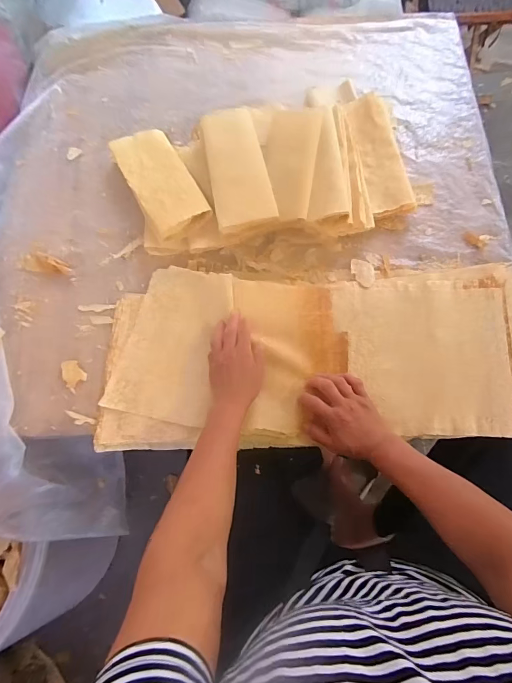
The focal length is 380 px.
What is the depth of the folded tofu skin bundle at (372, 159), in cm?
74.5
